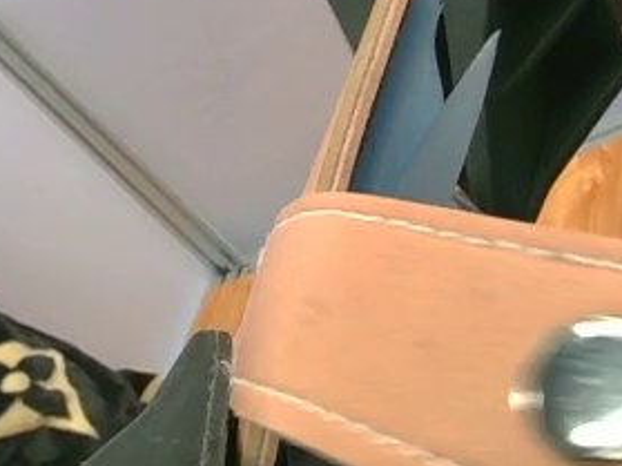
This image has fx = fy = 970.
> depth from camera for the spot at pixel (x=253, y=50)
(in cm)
105.6 centimeters.
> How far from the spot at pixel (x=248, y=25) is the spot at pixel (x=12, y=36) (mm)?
305 millimeters.
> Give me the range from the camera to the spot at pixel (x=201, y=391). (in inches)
4.6 inches.
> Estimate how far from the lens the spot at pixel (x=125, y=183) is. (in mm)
1225 millimeters.
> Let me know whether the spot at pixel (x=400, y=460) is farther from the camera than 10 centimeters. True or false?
False.
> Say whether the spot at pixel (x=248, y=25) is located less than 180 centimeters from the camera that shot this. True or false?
True.
